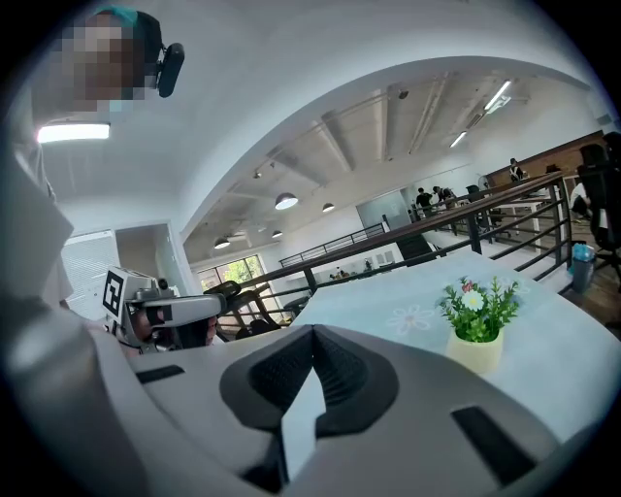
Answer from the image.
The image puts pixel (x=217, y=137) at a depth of 4.6 feet.
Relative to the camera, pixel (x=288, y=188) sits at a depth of 17.1 feet.
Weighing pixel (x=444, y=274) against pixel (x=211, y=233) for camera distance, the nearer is pixel (x=444, y=274).
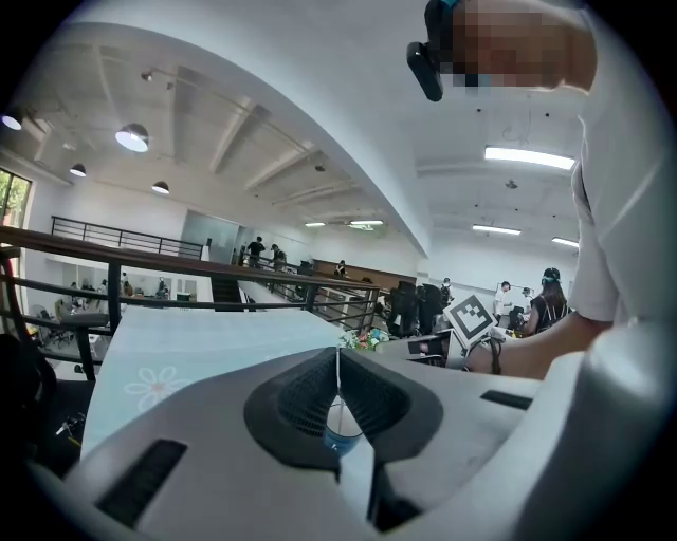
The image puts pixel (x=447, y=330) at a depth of 0.6 feet.
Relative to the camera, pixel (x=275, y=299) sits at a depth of 12.5 feet.
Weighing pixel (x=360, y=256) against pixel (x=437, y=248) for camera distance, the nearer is pixel (x=437, y=248).
